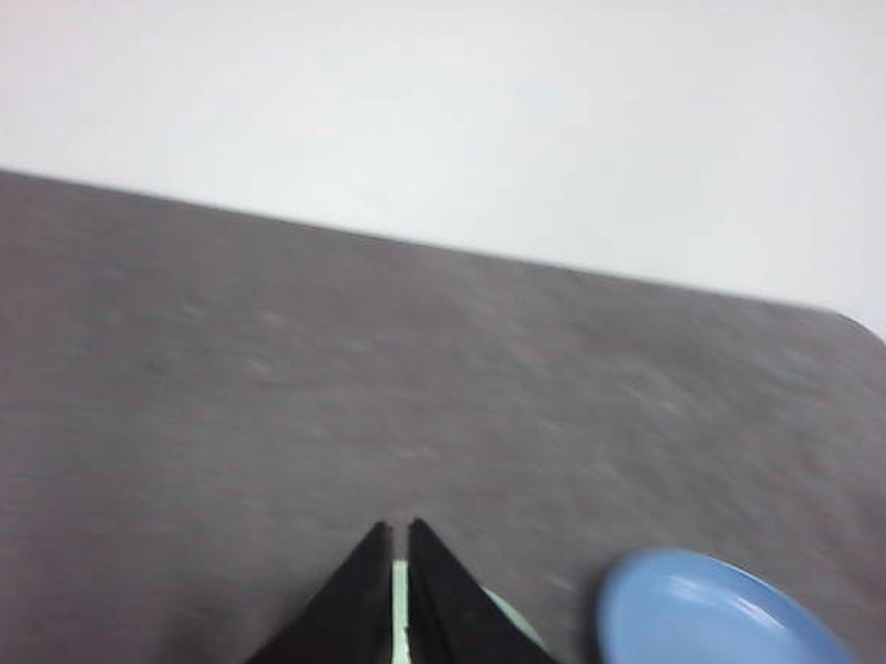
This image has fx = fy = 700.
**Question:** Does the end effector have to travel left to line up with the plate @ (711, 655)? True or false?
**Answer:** false

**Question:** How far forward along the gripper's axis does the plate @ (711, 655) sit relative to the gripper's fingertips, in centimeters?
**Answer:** For the fingertips to be even with the plate @ (711, 655), the arm must advance 27.4 cm.

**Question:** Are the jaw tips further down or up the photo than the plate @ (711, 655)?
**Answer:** The jaw tips are further up in the photo.

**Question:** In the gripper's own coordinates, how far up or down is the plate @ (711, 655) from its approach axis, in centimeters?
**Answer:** For the arm to point straight at the plate @ (711, 655), its up/down shift in the gripper's own frame is 27.3 cm down.

